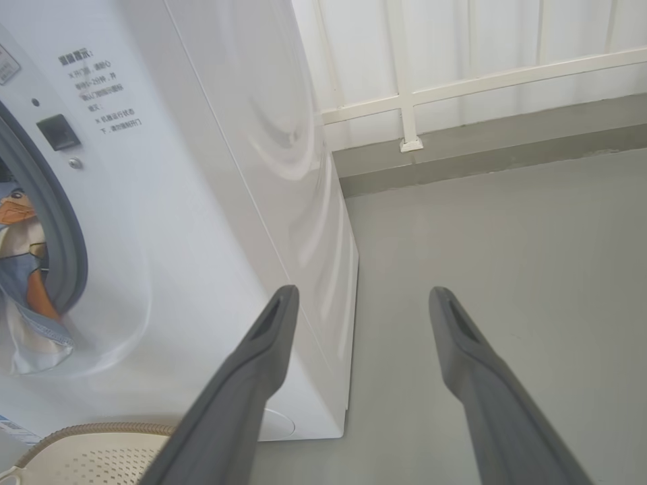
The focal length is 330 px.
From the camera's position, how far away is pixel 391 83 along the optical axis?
106.1cm

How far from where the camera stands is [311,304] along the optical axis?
407 millimetres

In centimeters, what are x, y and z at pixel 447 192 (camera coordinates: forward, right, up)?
(97.4, 36.8, 14.9)

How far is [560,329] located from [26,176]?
70.0 cm

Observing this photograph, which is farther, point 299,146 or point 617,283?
point 617,283

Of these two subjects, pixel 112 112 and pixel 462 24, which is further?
pixel 462 24

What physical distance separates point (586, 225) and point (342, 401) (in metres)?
0.665

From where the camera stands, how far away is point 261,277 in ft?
0.967

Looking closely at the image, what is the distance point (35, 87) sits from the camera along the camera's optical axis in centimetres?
23.6

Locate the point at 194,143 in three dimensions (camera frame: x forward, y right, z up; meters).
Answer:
(0.235, -0.086, 0.066)

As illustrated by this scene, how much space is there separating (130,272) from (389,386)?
408mm

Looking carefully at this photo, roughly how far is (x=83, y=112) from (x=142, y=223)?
82mm

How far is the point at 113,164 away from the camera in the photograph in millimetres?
239

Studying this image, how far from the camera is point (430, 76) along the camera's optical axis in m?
1.049

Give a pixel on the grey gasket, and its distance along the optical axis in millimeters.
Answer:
[61,230], 303 millimeters

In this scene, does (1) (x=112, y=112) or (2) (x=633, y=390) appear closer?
(1) (x=112, y=112)

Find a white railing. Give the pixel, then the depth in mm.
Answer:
(530, 75), 960 mm

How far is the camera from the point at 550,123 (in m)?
1.005

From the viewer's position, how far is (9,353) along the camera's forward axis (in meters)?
0.346
